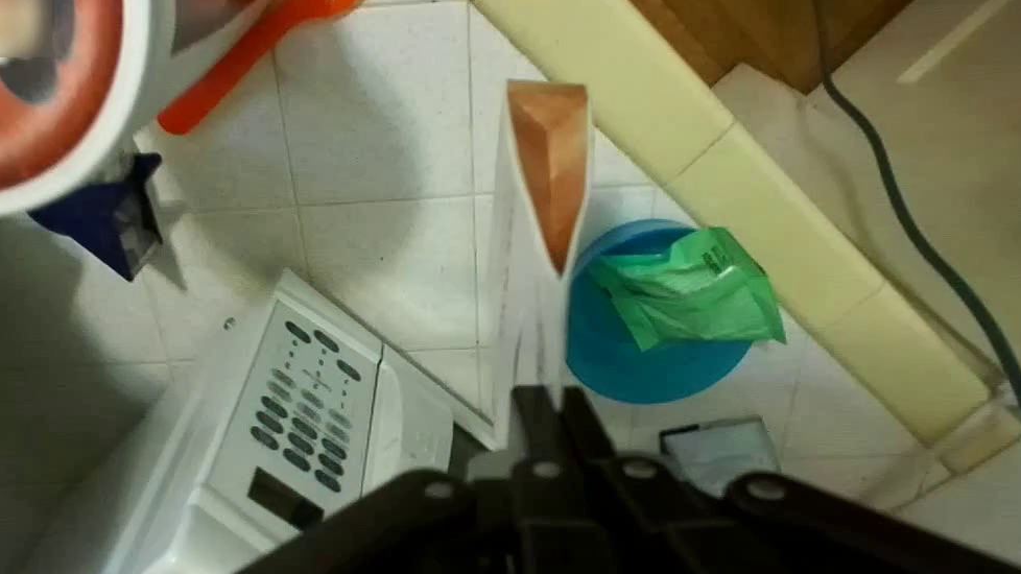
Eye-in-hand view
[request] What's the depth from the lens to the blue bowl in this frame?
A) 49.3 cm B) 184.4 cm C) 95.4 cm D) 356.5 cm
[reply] A
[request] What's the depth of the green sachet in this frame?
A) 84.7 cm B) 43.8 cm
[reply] B
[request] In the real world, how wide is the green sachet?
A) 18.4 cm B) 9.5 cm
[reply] B
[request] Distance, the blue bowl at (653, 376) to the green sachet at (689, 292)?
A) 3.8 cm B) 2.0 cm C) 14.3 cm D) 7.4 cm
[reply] D
